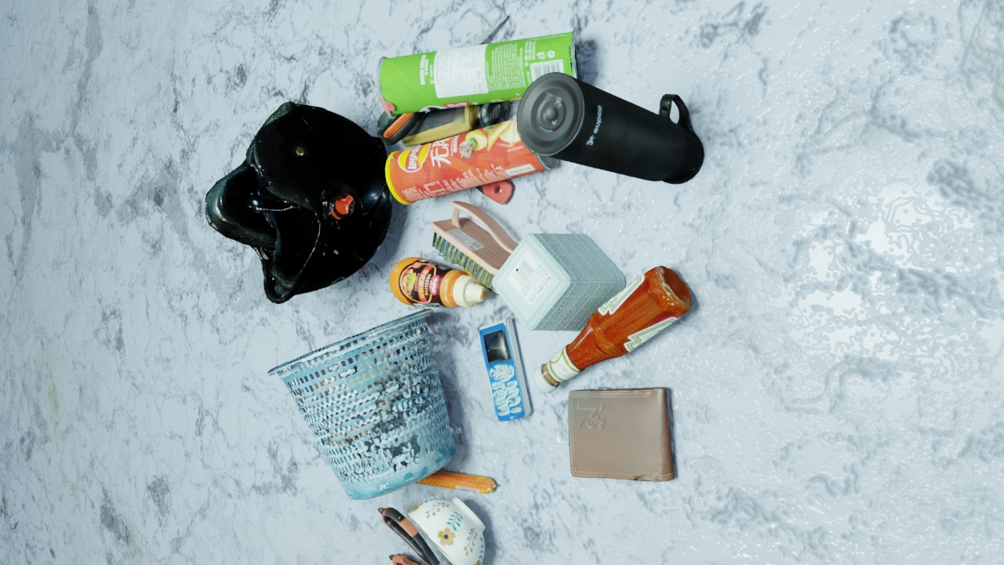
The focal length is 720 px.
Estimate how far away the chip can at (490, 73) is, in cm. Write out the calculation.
Opposite edges: (379, 88), (576, 61)
Real span across the view ≈ 23.3 cm
Span in pixels = √((576 − 379)² + (88 − 61)²) = 199 px
Depth = focal length × real span / span in pixels = 720 × 23.3 / 199 = 84.3 cm
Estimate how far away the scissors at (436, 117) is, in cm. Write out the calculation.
Opposite edges: (377, 125), (509, 18)
Real span across the view ≈ 22.2 cm
Span in pixels = √((509 − 377)² + (125 − 18)²) = 170 px
Depth = focal length × real span / span in pixels = 720 × 22.2 / 170 = 94.0 cm
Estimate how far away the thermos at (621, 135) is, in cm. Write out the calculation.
Opposite edges: (517, 111), (703, 146)
Real span across the view ≈ 17.8 cm
Span in pixels = √((703 − 517)² + (146 − 111)²) = 189 px
Depth = focal length × real span / span in pixels = 720 × 17.8 / 189 = 67.8 cm
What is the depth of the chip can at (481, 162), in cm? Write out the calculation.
Opposite edges: (393, 196), (551, 157)
Real span across the view ≈ 20.1 cm
Span in pixels = √((551 − 393)² + (196 − 157)²) = 163 px
Depth = focal length × real span / span in pixels = 720 × 20.1 / 163 = 88.8 cm
